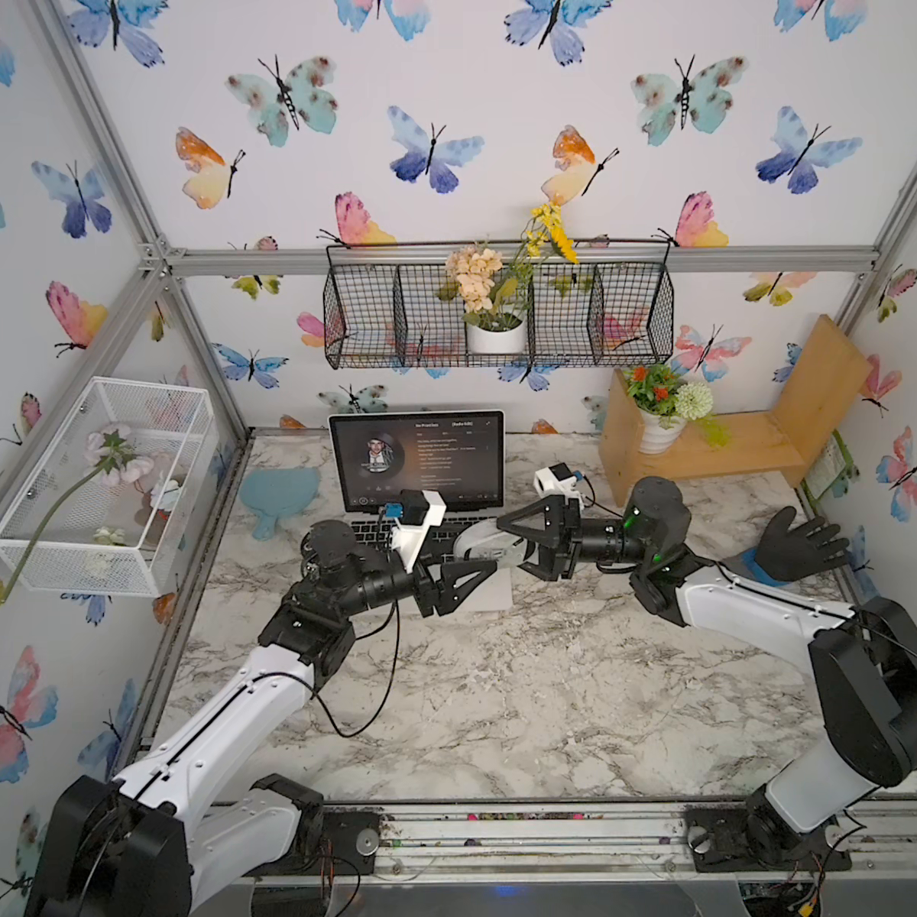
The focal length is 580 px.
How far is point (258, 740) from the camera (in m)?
0.513
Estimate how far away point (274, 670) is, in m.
0.543
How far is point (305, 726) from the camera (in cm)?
84.9
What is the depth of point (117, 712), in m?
0.880
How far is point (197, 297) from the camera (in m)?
1.031
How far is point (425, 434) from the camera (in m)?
0.999
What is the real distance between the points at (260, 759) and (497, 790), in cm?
34.3
